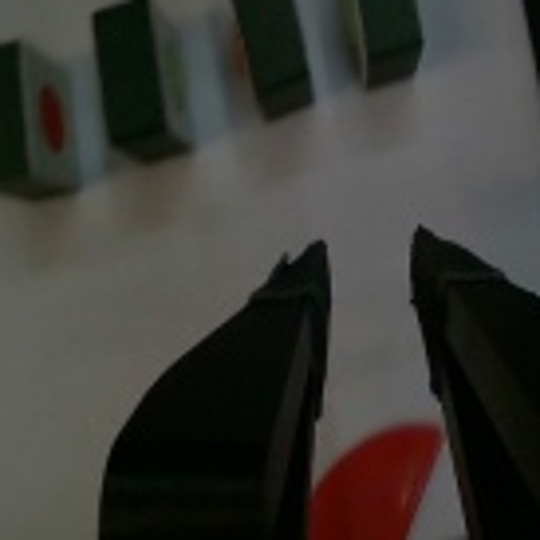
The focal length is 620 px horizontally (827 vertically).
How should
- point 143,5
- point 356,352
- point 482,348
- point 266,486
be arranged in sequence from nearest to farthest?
point 266,486
point 482,348
point 143,5
point 356,352

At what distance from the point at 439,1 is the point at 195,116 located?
0.102 metres

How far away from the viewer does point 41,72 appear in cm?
22.6

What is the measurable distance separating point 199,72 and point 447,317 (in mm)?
156

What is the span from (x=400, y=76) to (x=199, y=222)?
3.46 inches

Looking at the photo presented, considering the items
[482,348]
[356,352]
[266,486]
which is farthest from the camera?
[356,352]

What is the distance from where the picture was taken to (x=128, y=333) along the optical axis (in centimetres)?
24.5

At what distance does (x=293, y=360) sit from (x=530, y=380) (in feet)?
0.115

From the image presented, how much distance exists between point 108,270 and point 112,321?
0.049 ft

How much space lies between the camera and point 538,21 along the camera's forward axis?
0.226 m

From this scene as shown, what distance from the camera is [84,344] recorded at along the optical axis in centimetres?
24.7

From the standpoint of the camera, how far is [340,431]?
0.767 ft

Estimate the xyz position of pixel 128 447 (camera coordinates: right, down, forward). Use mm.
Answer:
(-17, 16, 78)

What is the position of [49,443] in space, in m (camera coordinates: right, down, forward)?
(-0.083, 0.048, 0.248)

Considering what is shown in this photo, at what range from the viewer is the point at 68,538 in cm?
24.7

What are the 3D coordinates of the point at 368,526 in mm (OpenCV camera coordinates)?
(36, 70, 230)

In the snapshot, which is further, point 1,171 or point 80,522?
point 80,522

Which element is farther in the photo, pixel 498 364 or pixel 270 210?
pixel 270 210

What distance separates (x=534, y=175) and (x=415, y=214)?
47 millimetres

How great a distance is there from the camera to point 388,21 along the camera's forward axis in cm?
19.9

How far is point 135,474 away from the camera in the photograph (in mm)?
76

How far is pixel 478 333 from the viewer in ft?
0.315

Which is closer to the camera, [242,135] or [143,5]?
[143,5]
